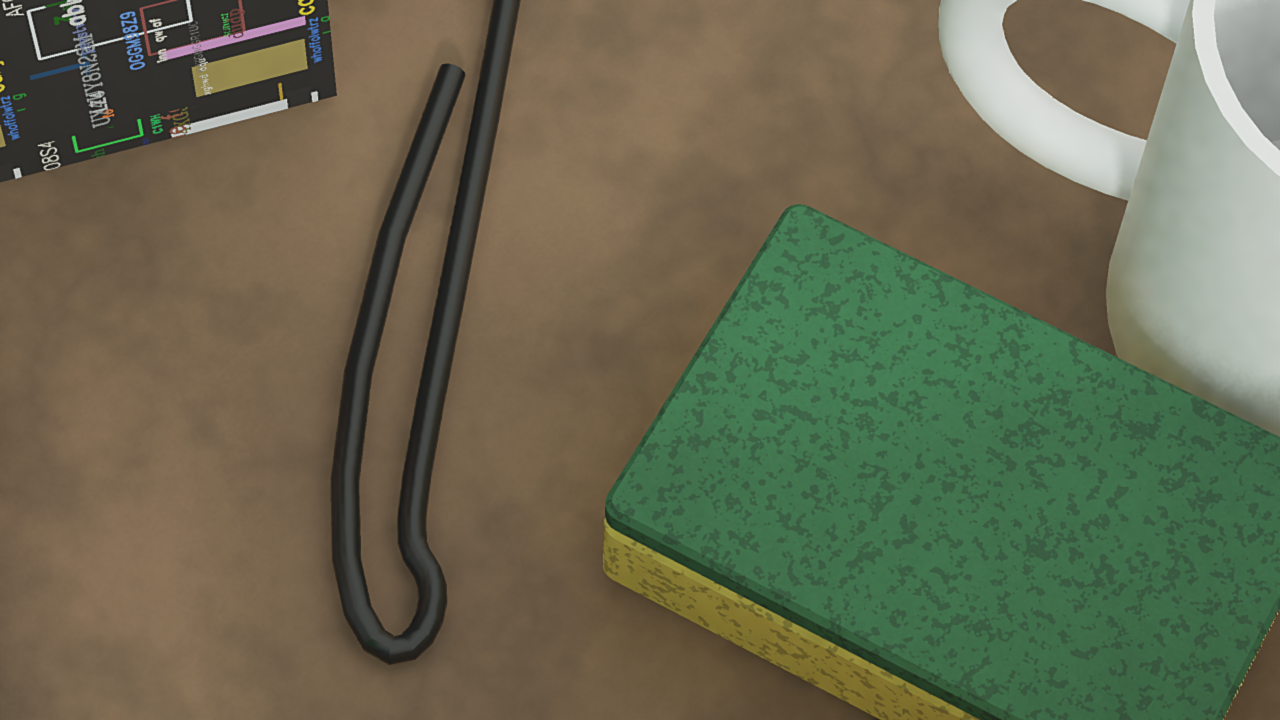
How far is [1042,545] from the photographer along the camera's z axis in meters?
0.508

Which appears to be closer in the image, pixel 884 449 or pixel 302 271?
pixel 884 449

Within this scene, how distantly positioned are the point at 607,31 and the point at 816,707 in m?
0.126

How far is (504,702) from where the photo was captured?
522mm

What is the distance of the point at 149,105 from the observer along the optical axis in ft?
1.818

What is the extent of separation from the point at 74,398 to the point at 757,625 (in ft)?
0.380

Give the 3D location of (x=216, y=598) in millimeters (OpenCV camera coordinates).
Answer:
(-65, 37, 528)

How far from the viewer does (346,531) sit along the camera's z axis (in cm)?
52.9

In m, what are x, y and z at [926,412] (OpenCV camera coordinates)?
(0.043, 0.008, 0.518)

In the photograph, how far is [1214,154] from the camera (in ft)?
1.589

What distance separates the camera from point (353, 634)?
52.6cm

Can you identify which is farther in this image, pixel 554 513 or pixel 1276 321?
pixel 554 513

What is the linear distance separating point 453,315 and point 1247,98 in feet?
0.433

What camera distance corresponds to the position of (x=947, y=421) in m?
0.517

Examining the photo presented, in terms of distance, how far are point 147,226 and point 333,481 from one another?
5.7cm

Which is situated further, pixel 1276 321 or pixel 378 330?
pixel 378 330

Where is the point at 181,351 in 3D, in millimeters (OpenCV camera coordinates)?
(-73, -1, 548)

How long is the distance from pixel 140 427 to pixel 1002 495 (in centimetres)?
13.6

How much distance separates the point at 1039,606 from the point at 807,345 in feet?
0.177

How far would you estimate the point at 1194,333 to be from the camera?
0.519m

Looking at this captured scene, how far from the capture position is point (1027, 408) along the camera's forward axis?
519mm
